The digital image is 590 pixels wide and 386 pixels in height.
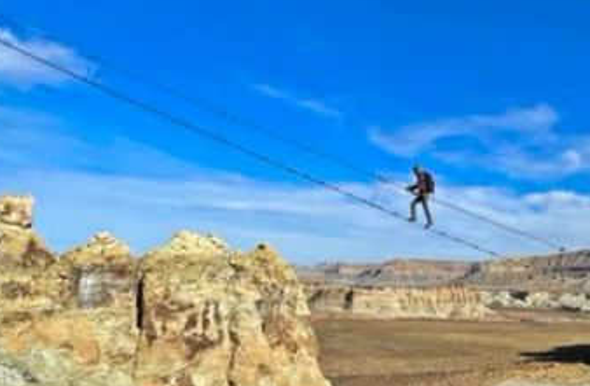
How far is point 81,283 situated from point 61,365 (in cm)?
218

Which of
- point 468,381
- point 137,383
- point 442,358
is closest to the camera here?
point 137,383

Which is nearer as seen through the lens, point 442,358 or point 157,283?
point 157,283

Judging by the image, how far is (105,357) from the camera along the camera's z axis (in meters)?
15.5

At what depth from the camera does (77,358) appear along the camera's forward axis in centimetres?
1485

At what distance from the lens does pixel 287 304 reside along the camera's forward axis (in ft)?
64.3

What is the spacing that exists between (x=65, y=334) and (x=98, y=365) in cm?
87

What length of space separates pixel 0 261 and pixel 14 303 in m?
0.88

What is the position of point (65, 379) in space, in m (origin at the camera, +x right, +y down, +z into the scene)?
(-3.78, 3.13, 13.77)

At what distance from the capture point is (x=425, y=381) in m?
48.0

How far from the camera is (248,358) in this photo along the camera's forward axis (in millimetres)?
17338

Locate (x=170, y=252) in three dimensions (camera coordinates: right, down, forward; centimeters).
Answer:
(-267, 130, 1769)

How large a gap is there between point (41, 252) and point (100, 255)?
128cm

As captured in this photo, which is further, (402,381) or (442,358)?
(442,358)

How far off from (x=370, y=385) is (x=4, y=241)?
37.9 metres

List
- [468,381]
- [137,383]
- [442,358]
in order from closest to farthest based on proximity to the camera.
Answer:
1. [137,383]
2. [468,381]
3. [442,358]

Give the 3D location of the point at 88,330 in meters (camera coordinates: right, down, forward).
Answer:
(-3.83, 2.60, 15.43)

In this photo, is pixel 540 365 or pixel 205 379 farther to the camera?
pixel 540 365

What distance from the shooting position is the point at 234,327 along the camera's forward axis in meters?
17.4

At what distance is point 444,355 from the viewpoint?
6786 cm

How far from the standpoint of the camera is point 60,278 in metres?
15.5

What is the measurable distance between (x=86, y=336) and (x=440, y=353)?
191 ft

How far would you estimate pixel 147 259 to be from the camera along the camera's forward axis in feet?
56.6
